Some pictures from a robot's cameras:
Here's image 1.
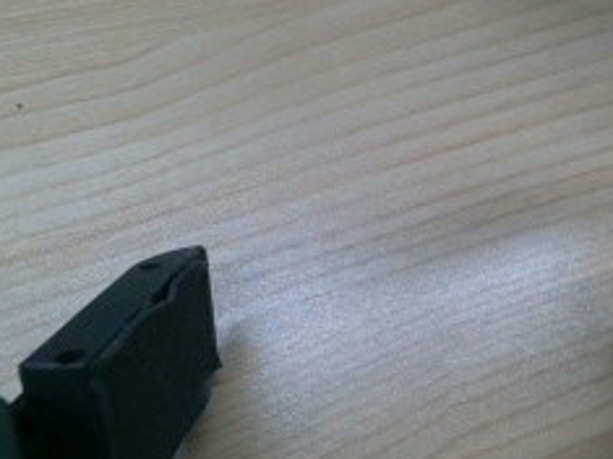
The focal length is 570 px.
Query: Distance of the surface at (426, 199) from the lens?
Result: 118 mm.
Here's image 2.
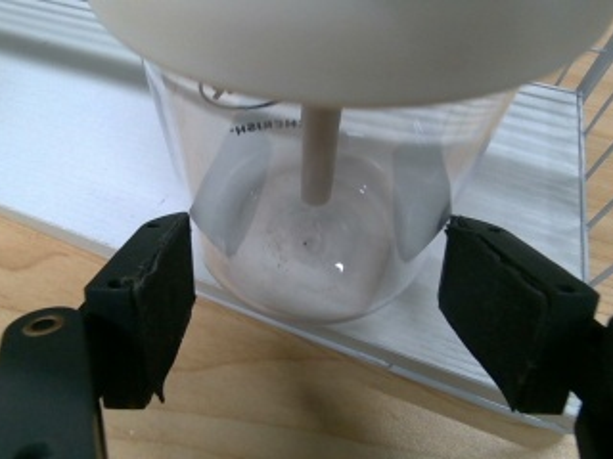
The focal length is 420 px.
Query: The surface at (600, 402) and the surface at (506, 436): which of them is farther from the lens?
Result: The surface at (506, 436).
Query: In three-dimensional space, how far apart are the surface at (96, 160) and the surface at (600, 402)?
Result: 169 mm.
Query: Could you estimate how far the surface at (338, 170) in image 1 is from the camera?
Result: 124 mm.
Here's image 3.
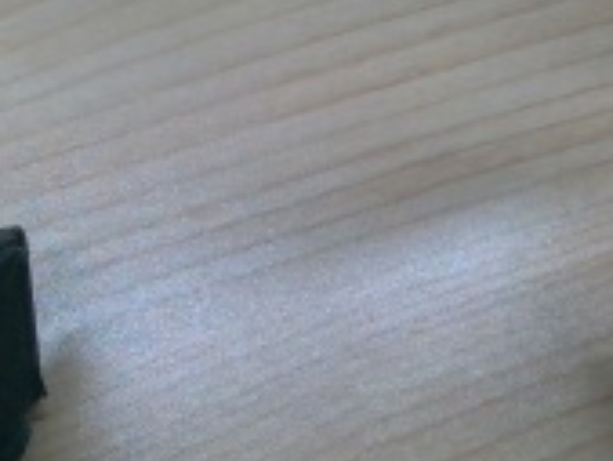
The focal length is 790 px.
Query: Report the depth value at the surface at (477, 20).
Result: 135 mm.
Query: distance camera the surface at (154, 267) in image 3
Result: 110 mm.
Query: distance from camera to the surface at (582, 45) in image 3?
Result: 134 mm.
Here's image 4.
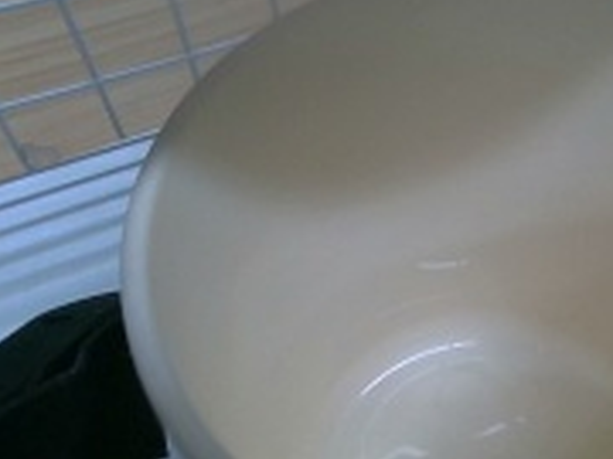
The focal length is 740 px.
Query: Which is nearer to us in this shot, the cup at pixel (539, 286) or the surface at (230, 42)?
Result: The cup at pixel (539, 286).
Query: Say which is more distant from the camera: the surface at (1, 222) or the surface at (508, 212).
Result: The surface at (1, 222).
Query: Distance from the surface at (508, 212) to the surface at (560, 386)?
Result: 35 mm.
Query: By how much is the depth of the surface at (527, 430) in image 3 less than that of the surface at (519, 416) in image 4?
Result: 24 mm.
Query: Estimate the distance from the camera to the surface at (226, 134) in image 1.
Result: 132 mm.
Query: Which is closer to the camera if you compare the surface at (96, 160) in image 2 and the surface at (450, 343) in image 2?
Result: The surface at (450, 343) in image 2.
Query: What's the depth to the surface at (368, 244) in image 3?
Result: 114 mm.
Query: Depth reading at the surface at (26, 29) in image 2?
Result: 217 mm.
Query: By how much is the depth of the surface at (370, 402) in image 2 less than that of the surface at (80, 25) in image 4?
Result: 154 mm.
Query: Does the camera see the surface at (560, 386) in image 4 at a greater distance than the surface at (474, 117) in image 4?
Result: Yes.
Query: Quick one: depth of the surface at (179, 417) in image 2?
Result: 122 mm.
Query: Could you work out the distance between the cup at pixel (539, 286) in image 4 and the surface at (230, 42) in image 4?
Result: 166 mm.
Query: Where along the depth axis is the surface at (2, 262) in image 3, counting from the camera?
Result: 79 mm.
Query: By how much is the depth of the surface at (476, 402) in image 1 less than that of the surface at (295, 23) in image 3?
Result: 37 mm.
